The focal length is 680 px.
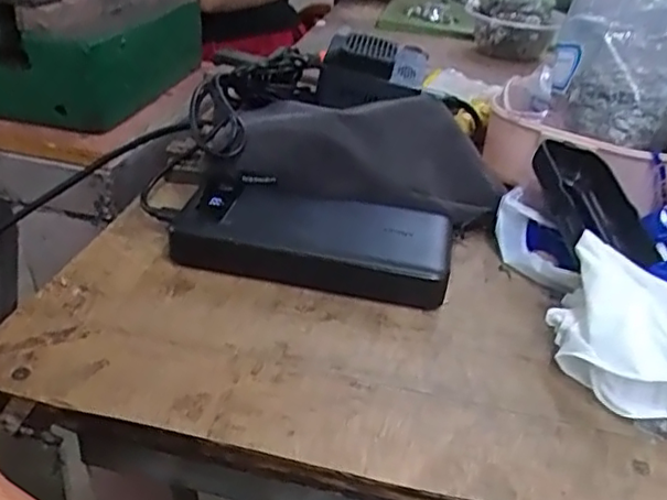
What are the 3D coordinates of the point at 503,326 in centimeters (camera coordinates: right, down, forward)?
(9.1, 4.1, 36.4)

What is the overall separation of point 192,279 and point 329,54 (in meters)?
0.24

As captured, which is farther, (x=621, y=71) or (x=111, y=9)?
(x=111, y=9)

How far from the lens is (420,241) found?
1.260ft

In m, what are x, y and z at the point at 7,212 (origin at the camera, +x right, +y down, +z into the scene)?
(-0.302, -0.035, 0.626)

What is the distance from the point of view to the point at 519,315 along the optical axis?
1.235 feet

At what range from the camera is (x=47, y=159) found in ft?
1.93

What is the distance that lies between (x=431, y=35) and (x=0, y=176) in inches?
21.39

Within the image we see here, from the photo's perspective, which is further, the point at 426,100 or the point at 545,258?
the point at 426,100

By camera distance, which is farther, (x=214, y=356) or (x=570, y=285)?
(x=570, y=285)

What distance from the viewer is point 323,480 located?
0.28 metres

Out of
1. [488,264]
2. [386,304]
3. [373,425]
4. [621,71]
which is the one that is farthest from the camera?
[621,71]

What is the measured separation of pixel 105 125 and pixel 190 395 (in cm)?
40.0

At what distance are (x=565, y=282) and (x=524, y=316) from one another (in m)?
0.03

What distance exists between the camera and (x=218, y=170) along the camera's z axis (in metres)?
0.42

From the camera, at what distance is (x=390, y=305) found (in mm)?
365

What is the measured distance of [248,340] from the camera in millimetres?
333

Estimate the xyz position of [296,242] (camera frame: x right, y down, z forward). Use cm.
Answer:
(-2.1, -0.4, 37.4)

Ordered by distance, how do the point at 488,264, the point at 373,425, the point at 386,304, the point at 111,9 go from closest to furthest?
the point at 373,425 → the point at 386,304 → the point at 488,264 → the point at 111,9

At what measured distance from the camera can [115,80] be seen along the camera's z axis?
63.5 centimetres

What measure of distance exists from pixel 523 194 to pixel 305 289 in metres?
0.15

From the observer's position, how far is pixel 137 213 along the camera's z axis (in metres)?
0.42

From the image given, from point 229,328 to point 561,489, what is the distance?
0.17 meters
